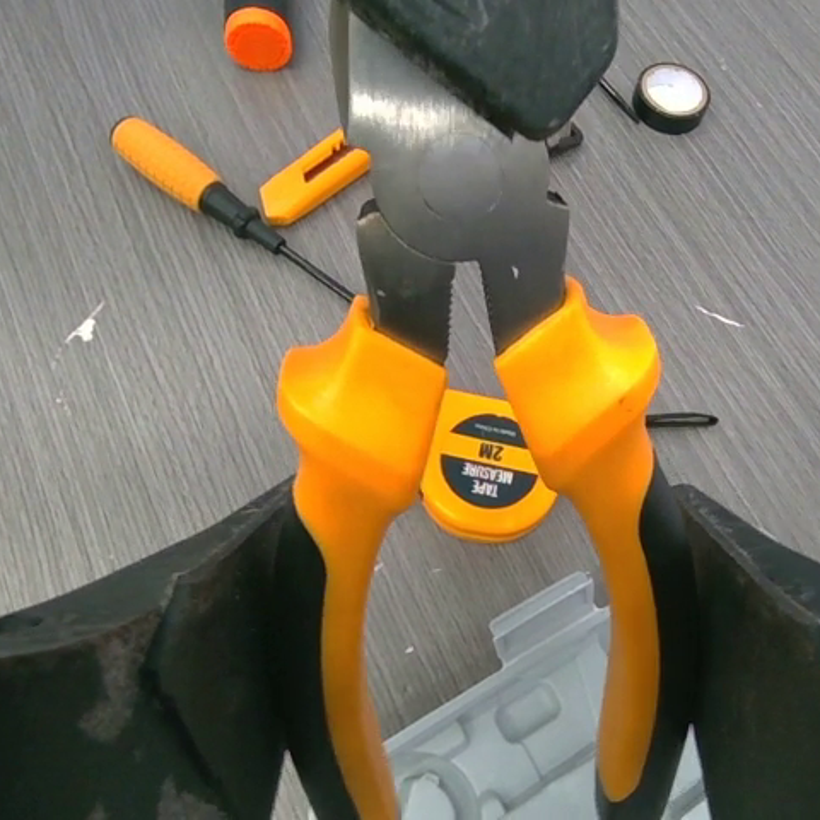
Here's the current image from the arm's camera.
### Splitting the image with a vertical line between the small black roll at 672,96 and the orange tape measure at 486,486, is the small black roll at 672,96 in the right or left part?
right

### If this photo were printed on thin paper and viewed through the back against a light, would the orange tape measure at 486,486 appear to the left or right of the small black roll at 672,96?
right

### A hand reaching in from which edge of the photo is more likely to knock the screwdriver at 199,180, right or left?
left

